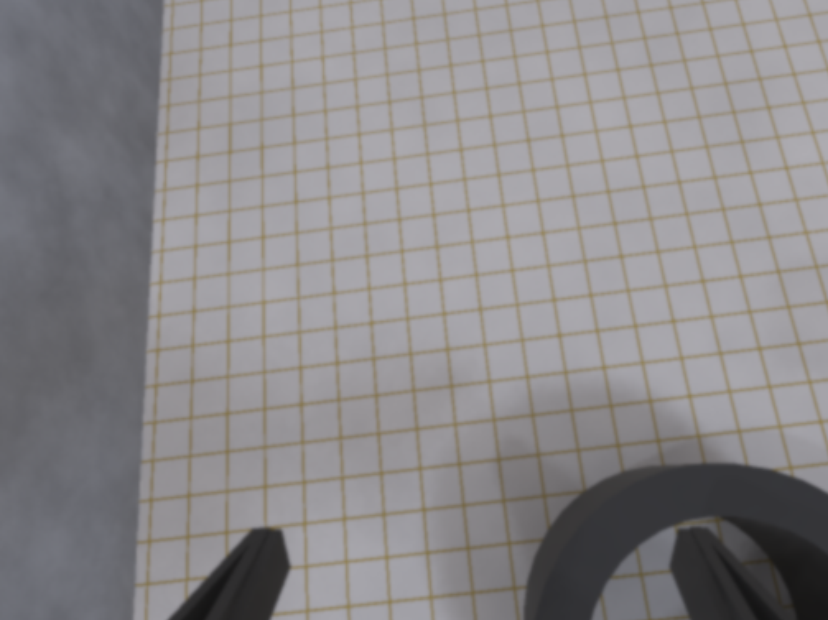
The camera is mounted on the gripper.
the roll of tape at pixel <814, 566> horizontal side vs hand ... right
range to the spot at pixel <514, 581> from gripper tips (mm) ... 84
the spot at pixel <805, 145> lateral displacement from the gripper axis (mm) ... right 134
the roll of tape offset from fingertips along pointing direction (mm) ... 28
